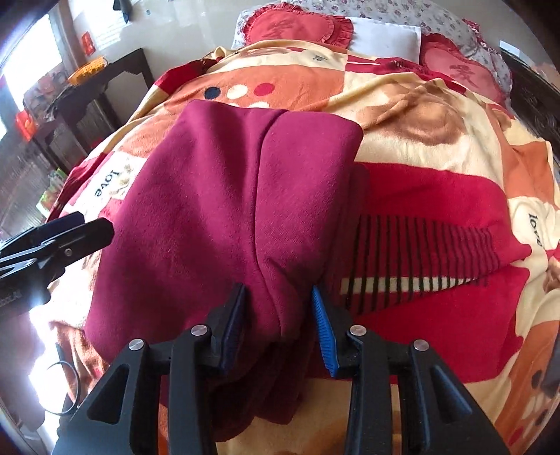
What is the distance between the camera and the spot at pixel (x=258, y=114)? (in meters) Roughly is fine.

Around 0.17 meters.

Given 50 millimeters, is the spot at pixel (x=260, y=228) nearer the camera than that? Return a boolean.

False

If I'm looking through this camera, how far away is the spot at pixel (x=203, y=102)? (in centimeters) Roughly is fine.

Its depth is about 19 centimeters.

